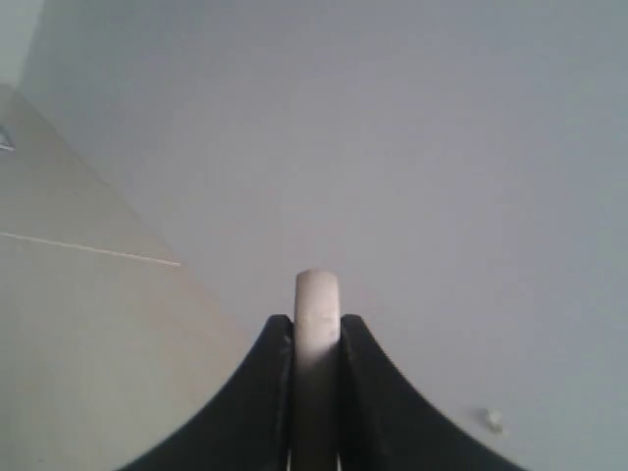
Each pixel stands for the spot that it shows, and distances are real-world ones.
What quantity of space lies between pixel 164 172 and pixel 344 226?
0.444 meters

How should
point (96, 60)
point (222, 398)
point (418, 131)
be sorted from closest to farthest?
point (222, 398)
point (418, 131)
point (96, 60)

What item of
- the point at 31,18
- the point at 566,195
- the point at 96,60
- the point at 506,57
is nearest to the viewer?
the point at 566,195

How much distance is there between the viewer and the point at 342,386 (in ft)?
0.328

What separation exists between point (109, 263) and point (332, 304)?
0.640m

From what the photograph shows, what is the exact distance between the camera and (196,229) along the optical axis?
76.1cm

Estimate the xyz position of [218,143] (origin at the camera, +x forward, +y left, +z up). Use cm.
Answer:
(76.5, 14.8, 11.5)

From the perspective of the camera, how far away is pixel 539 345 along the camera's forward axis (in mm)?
390

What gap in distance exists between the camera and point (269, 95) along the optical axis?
697 millimetres

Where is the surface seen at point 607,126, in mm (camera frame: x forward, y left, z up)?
(384, -232, 71)

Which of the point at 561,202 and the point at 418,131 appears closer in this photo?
the point at 561,202

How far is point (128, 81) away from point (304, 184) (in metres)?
0.630

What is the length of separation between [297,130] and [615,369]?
434mm

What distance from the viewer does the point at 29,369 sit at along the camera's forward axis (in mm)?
406

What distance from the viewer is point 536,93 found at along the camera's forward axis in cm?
42.7

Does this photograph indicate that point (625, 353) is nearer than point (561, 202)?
Yes

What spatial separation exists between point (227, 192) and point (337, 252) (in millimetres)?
244

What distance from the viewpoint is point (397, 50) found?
545 mm

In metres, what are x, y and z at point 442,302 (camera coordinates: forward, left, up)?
(0.453, -0.121, -0.081)

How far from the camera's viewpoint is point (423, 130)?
50.3 centimetres

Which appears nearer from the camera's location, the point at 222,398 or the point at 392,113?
the point at 222,398

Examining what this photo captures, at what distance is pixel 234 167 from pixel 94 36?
760 millimetres

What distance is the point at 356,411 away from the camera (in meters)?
0.084
